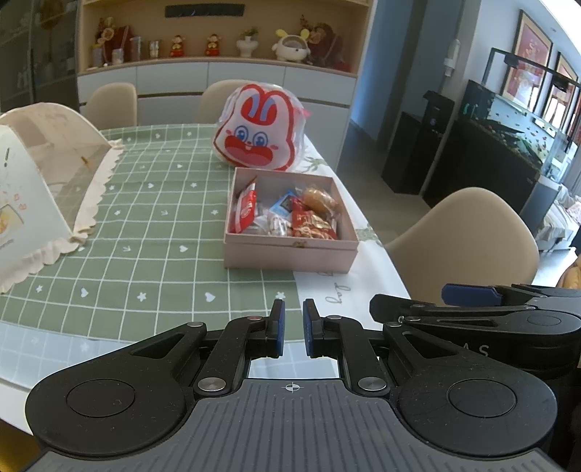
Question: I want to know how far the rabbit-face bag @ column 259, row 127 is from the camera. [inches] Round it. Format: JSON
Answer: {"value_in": 22}

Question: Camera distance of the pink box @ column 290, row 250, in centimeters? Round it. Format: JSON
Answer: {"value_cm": 40}

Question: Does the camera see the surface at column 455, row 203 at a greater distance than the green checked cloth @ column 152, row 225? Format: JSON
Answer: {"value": true}

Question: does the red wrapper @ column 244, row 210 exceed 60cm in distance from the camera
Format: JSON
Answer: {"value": false}

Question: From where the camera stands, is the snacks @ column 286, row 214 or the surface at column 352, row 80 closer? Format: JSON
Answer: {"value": "snacks @ column 286, row 214"}

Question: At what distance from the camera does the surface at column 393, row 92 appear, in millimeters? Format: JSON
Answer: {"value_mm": 2789}

